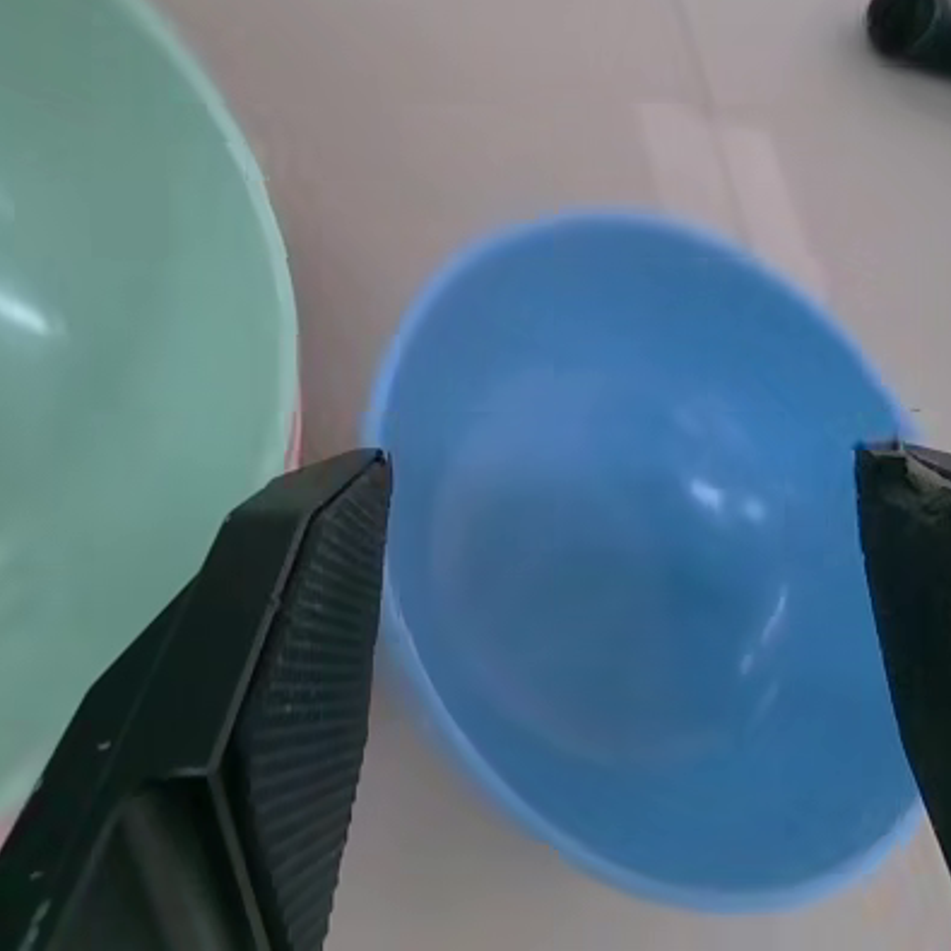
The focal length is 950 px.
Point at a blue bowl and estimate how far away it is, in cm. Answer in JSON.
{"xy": [619, 420], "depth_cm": 22.5}
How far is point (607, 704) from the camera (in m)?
0.202
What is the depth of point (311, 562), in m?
0.074
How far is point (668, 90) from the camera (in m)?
0.318
